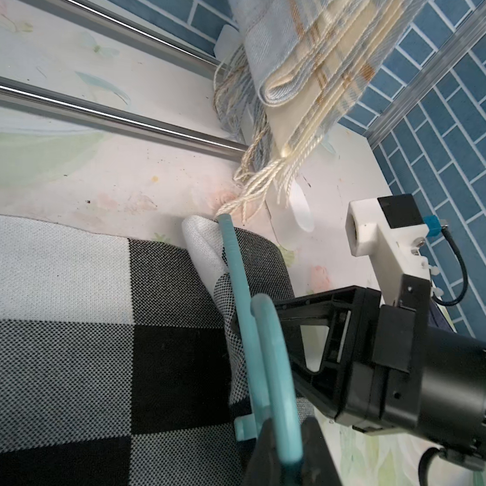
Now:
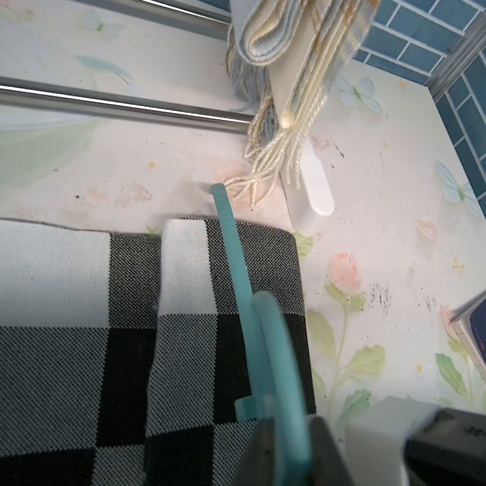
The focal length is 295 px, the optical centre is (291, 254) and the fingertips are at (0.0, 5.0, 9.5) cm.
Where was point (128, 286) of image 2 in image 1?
[148, 287]
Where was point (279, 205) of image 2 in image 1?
[264, 222]
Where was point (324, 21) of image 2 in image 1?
[329, 83]
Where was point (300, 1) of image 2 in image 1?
[312, 66]
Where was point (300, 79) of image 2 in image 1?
[302, 121]
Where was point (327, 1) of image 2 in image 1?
[333, 70]
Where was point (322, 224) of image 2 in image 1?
[300, 241]
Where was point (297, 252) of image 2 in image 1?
[284, 262]
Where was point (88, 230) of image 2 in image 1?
[104, 234]
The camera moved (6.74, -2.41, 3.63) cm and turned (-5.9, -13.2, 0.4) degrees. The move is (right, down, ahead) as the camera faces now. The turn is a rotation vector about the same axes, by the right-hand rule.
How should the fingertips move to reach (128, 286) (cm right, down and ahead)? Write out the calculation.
Same point in image 1: (148, 287)
Lens distortion: small
Without the rotation = (148, 287) rotated by (5.9, 13.2, -0.4) degrees = (225, 256)
Shift in x = 225 - 128 = 97 px
Pixels from centre = 225 - 291 = -66 px
Depth = (focal length · move right - pixels from centre · move ahead) / shift = (295 · 6.74 - (-66) · 3.63) / 97 = (1988.3 - (-239.58)) / 97 = 2227.88 / 97 = 23.0 cm
Right of the camera ≈ -12.6 cm
Down from the camera ≈ 2.3 cm
From the fingertips = (right, down, depth) - fingertips = (-12.6, 2.3, 23.0) - (0.0, 5.0, 9.5) = (-12.6, -2.7, 13.5) cm
Between the fingers? no
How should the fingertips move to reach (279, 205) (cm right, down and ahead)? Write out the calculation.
Same point in image 1: (264, 222)
Lens distortion: small
Without the rotation = (264, 222) rotated by (5.9, 13.2, -0.4) degrees = (332, 190)
Shift in x = 332 - 279 = 53 px
Pixels from centre = 332 - 291 = 41 px
Depth = (focal length · move right - pixels from centre · move ahead) / shift = (295 · 6.74 - 41 · 3.63) / 53 = (1988.3 - 148.83) / 53 = 1839.47 / 53 = 34.7 cm
Right of the camera ≈ -1.4 cm
Down from the camera ≈ -5.4 cm
From the fingertips = (right, down, depth) - fingertips = (-1.4, -5.4, 34.7) - (0.0, 5.0, 9.5) = (-1.4, -10.4, 25.2) cm
Between the fingers? no
